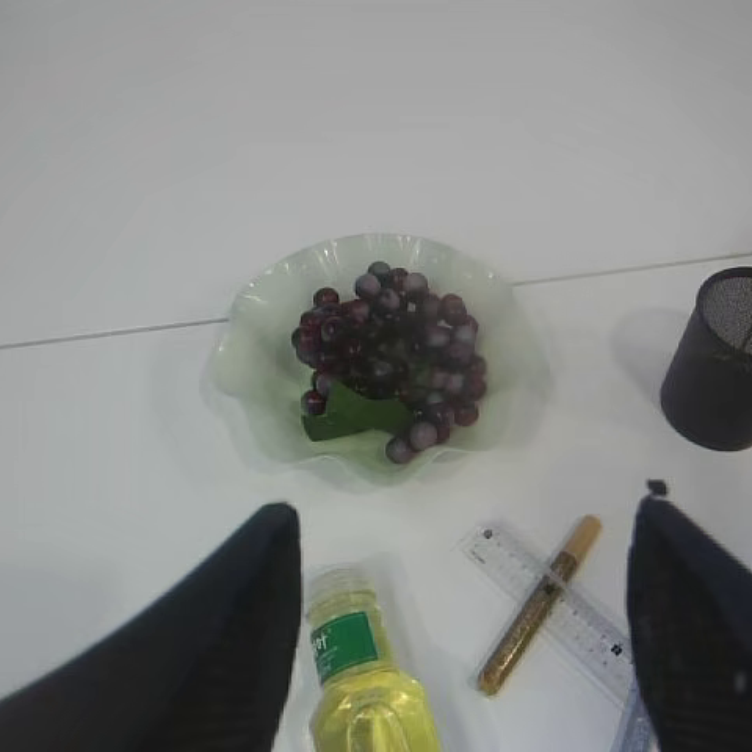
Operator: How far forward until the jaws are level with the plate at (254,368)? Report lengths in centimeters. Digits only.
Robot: 39.3
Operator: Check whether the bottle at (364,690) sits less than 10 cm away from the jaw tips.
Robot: nope
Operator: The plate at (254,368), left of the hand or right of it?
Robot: left
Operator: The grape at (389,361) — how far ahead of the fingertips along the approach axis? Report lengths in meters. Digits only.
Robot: 0.387
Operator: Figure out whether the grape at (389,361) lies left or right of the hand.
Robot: left
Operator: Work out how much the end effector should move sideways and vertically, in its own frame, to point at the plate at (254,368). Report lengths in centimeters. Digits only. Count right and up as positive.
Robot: -14.1, -13.1
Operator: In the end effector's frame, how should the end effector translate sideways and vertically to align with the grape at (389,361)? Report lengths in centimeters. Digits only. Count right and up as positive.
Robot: -4.7, -12.3
